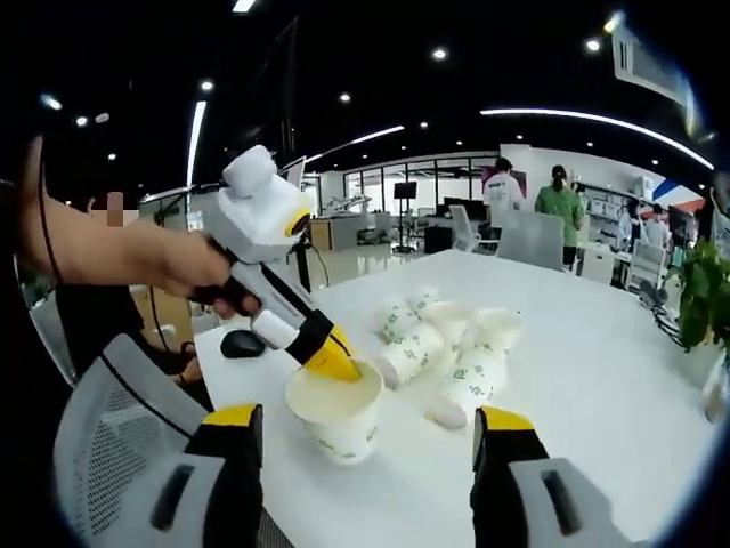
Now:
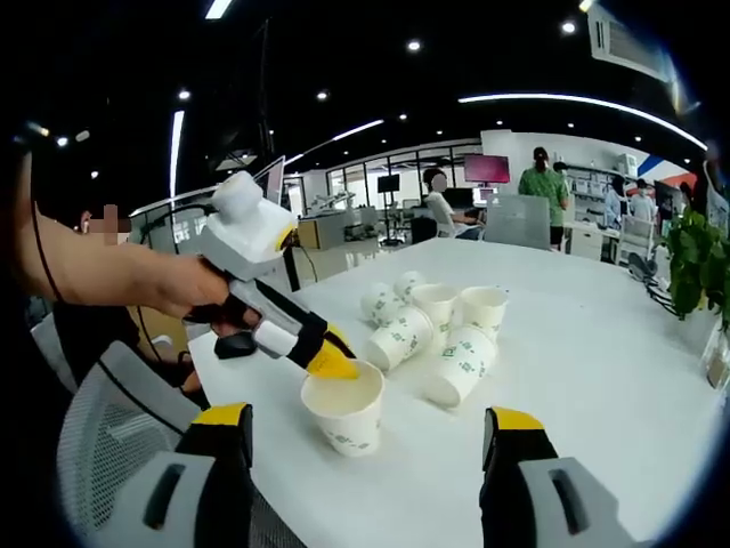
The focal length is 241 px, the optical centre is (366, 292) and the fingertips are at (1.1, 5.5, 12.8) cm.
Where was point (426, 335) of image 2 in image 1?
[437, 353]
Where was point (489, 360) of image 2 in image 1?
[499, 384]
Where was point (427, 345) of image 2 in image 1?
[437, 364]
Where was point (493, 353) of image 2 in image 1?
[502, 377]
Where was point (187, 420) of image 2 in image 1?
[194, 421]
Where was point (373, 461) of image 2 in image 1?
[371, 475]
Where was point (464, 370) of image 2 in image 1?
[474, 394]
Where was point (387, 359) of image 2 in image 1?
[397, 375]
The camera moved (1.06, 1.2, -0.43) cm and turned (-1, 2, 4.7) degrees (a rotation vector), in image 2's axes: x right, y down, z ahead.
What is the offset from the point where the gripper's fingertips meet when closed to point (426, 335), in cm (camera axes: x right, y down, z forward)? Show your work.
In image 1: (437, 353)
Lens distortion: small
Corrected for the turn = (437, 353) rotated by (1, -2, -4.7) degrees = (432, 342)
Parallax in y = 342 − 335 = 7 px, too small to triangulate
Depth by eye ≈ 32.9 cm
Right of the camera ≈ 8.4 cm
Down from the camera ≈ 6.0 cm
From the fingertips = (right, down, depth) − fingertips = (8.4, 6.0, 32.9) − (1.1, 5.5, 12.8) = (7.3, 0.5, 20.1) cm
Between the fingers? no
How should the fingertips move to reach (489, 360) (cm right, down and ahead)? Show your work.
In image 1: (499, 384)
Lens distortion: too large to triangulate
Depth by eye ≈ 25.3 cm
Right of the camera ≈ 14.7 cm
Down from the camera ≈ 8.0 cm
From the fingertips = (right, down, depth) − fingertips = (14.7, 8.0, 25.3) − (1.1, 5.5, 12.8) = (13.6, 2.5, 12.5) cm
Between the fingers? no
